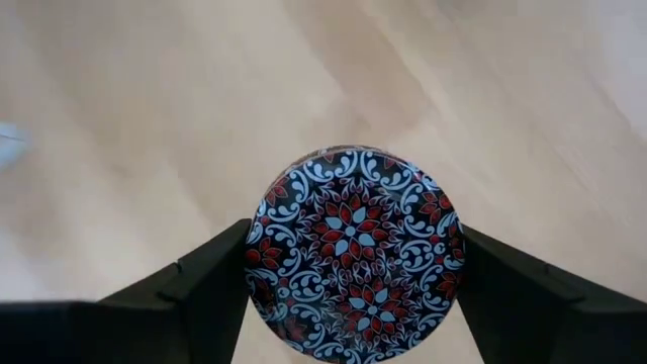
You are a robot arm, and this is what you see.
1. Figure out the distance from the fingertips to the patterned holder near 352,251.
0.7 in
